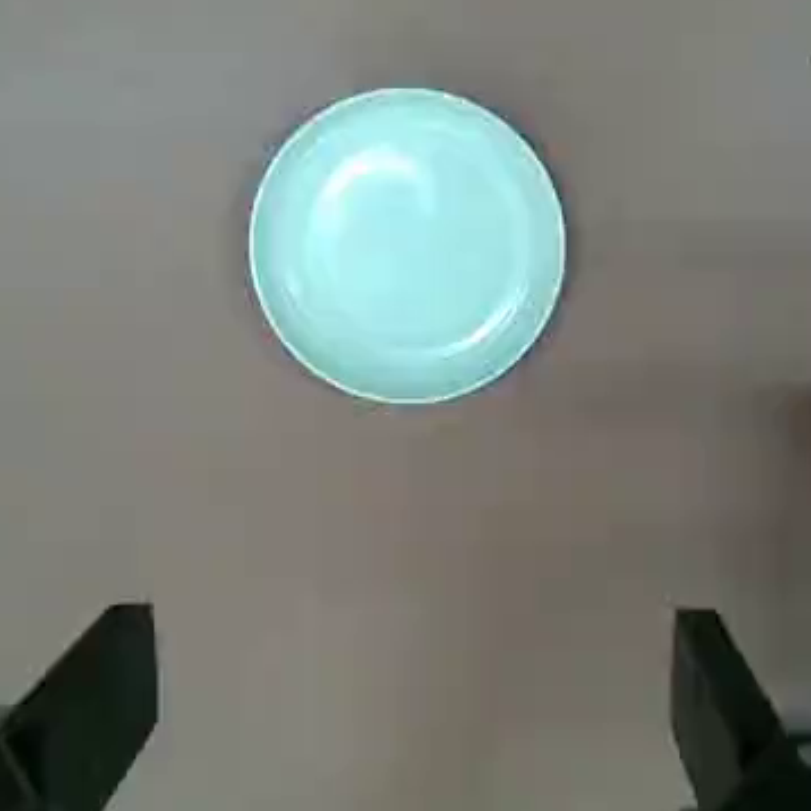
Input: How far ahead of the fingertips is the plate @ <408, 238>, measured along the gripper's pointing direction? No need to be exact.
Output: Approximately 423 mm.
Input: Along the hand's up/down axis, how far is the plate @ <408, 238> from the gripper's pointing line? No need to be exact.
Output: 61 mm up.
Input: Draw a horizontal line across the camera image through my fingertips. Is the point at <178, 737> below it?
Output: Yes.
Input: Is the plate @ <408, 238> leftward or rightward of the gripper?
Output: Left.
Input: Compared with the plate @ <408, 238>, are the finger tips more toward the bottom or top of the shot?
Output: Bottom.
